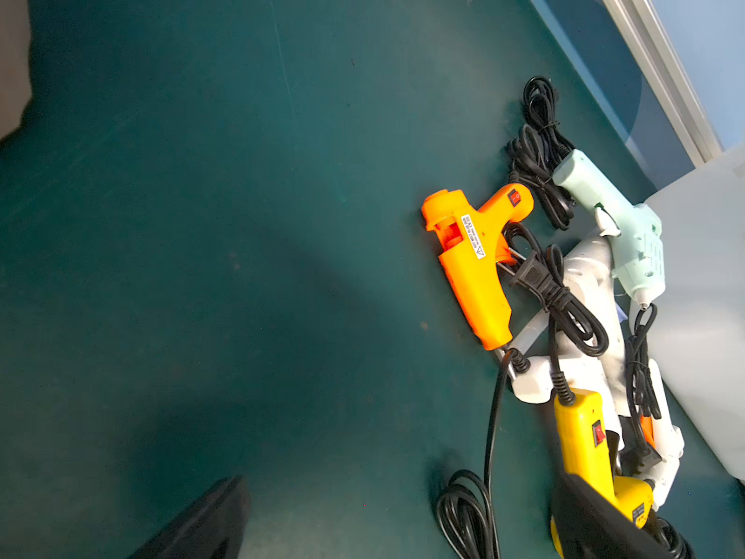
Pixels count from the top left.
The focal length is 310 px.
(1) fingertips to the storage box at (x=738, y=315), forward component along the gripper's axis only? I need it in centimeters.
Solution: 16.6 centimeters
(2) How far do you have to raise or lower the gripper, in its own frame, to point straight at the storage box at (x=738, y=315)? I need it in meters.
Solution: down: 0.045 meters
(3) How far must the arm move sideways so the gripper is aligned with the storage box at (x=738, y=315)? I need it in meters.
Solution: right: 0.282 meters
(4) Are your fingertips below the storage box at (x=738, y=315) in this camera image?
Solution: yes
